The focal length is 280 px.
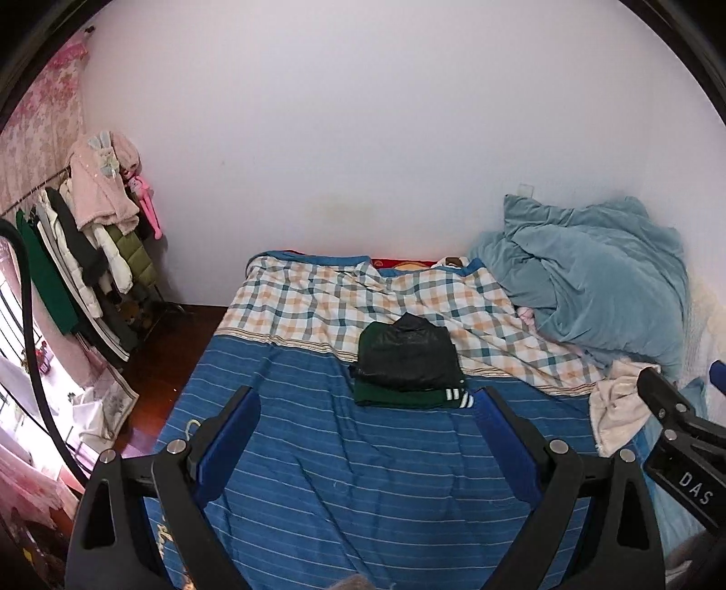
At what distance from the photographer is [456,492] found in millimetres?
574

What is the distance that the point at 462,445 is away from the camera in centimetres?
67.5

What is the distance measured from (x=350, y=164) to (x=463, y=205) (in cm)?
52.4

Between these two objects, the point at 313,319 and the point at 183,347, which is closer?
the point at 313,319

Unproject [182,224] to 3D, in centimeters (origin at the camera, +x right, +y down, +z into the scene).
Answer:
(-105.4, -46.4, 129.9)

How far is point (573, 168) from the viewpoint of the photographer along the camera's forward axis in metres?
0.925

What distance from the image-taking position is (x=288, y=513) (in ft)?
1.750

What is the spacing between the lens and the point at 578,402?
73.3cm

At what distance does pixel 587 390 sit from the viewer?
2.464 ft

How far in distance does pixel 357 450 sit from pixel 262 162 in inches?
46.87

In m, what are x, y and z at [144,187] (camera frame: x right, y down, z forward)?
(-1.248, -0.664, 1.091)

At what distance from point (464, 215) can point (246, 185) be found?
1.026 meters

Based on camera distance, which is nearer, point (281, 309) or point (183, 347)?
point (281, 309)

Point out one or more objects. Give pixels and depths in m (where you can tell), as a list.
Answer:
- checked blanket [363, 295]: 1.149 m
- folded black jacket [405, 358]: 0.797 m
- clothes rack [81, 253]
- blue striped sheet [363, 476]: 0.623 m

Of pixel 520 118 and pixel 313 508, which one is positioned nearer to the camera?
pixel 313 508

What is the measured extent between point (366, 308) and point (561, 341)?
0.753m

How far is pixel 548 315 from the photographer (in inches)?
34.60

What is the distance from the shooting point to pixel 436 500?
562mm
